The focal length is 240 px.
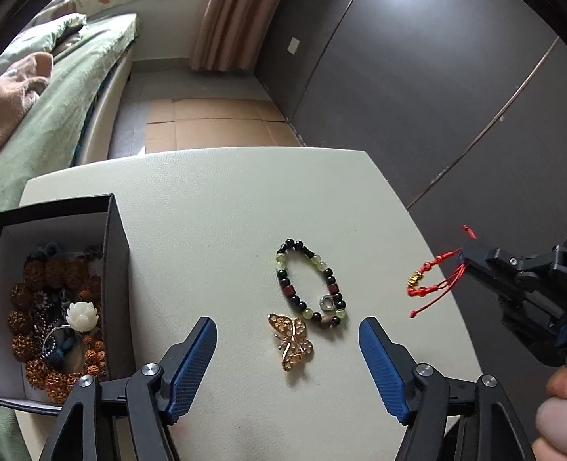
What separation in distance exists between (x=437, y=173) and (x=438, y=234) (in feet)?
0.540

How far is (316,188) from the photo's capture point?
25.5 cm

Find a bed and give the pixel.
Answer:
(39, 111)

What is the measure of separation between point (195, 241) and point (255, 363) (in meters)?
0.099

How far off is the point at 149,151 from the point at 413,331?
0.959 metres

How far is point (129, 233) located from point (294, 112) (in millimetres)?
1121

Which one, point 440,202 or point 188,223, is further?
point 440,202

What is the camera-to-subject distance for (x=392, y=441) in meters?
0.126

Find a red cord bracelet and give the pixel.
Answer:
(427, 280)

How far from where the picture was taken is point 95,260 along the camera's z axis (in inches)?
5.28

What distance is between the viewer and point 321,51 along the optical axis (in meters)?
0.846

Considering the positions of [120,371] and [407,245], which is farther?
[407,245]

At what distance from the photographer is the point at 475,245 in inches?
4.80

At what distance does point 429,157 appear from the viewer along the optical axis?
1.830 ft

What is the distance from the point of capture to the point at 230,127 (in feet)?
3.309

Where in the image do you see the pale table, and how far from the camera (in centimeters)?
(205, 202), 20.0 centimeters

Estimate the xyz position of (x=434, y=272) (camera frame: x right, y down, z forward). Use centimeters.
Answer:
(17.6, 4.5, 24.3)

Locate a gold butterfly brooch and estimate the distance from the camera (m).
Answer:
[293, 347], 0.153 m

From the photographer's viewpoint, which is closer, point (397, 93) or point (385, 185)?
point (385, 185)

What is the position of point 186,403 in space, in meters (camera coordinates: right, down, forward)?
(-0.035, 0.059, 0.064)

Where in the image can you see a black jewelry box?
(47, 297)

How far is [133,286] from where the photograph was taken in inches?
5.58
